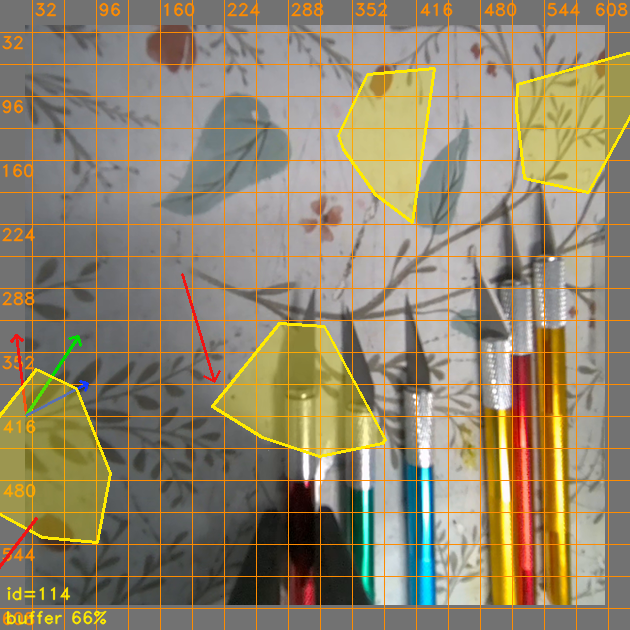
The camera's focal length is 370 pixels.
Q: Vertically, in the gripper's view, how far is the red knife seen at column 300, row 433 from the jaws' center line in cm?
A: 2.2 cm up in the tool frame.
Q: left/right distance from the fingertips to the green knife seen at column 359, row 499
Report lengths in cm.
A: 1.7 cm right or so.
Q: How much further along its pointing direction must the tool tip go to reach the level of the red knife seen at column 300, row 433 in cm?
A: Estimated 0.8 cm.
